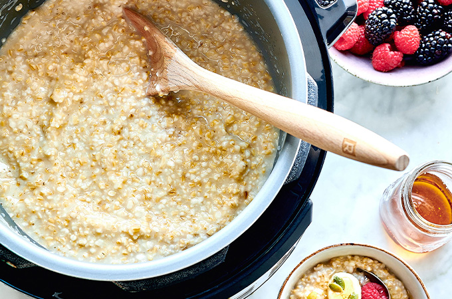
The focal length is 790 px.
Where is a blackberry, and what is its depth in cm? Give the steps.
Location: (380, 25)
Opposite edges: (370, 42), (389, 8)
Size in pixels = √((389 - 370)² + (42 - 8)²) = 39 px
Physical size ≈ 3.6 cm
Depth = focal length · physical size / size in pixels = 790 · 3.6 / 39 = 72.9 cm
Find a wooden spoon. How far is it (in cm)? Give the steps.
Location: (263, 103)
Opposite edges: (123, 12), (405, 165)
Size in pixels = √((405 - 123)² + (165 - 12)²) = 321 px
Physical size ≈ 22.6 cm
Depth = focal length · physical size / size in pixels = 790 · 22.6 / 321 = 55.6 cm
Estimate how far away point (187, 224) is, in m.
0.648
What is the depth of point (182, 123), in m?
0.671
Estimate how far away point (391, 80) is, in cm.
71.9
